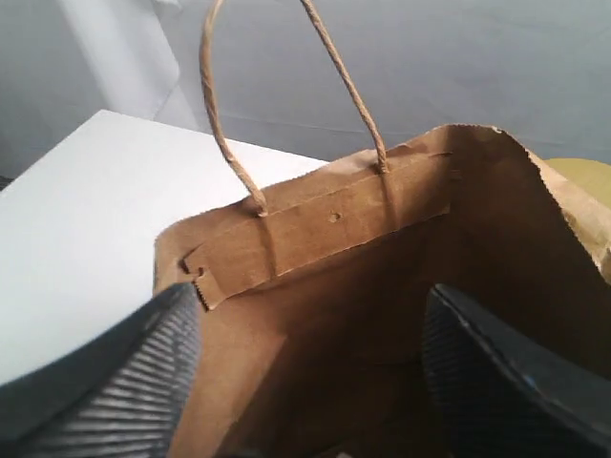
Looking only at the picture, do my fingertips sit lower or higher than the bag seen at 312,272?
lower

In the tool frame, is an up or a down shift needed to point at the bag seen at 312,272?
down

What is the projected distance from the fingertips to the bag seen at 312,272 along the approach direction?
14.7 centimeters

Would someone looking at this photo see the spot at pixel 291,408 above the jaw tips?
no

